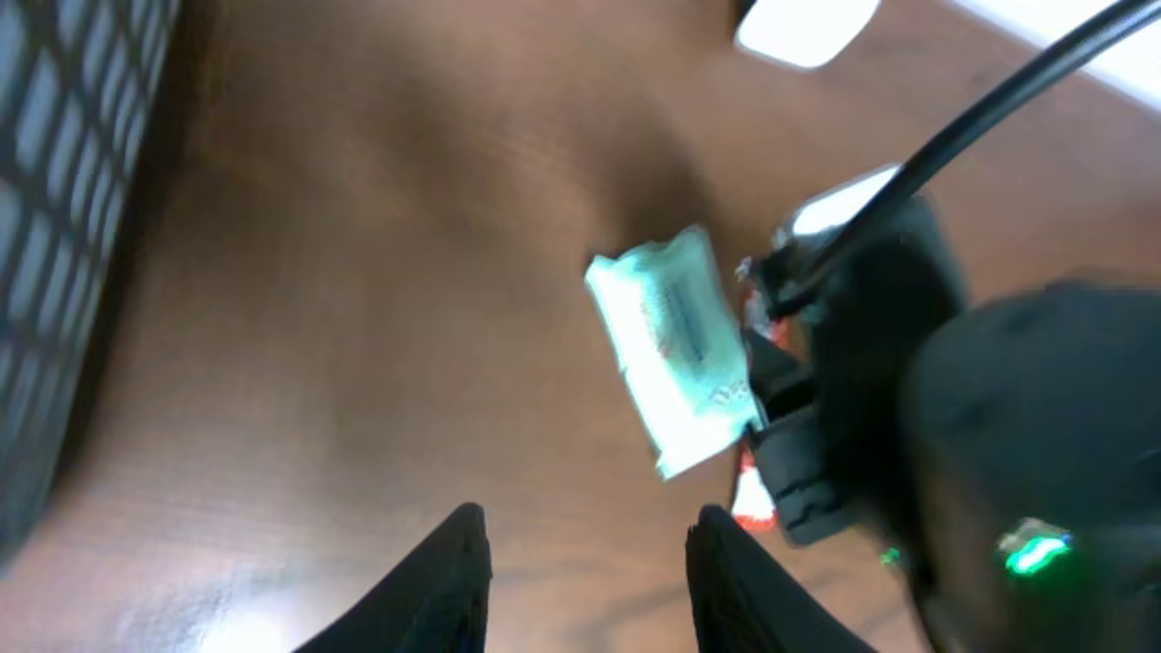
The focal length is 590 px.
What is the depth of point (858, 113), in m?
0.490
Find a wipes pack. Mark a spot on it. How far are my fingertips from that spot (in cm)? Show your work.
Where the fingertips would meet: pixel (579, 536), depth ≈ 9.5 cm
Wipes pack: pixel (655, 289), depth ≈ 35.7 cm
Ahead = object depth - fingertip depth = 35.7 - 9.5 = 26.2 cm
Right of the fingertips ≈ 4.4 cm
Down from the fingertips ≈ -5.7 cm
Total distance = √(ahead² + right² + down²) = √(26.2² + 4.4² + (-5.7)²) = 27.2 cm
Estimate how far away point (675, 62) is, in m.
0.423
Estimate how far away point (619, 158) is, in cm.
38.9
